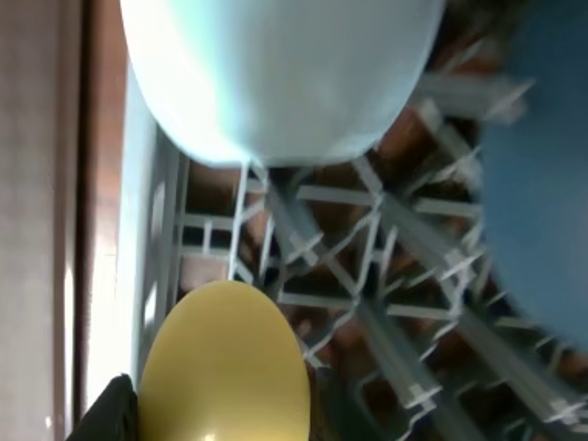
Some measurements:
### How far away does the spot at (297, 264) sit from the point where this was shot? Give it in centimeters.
25.3 cm

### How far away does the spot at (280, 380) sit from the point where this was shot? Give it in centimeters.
8.3 cm

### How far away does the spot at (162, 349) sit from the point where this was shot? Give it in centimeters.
8.3 cm

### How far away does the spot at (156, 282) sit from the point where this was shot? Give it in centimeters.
18.0 cm

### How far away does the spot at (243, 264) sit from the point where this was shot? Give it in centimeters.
24.8 cm

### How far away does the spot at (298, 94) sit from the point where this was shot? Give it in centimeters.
13.7 cm

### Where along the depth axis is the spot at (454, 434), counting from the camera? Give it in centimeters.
26.2 cm

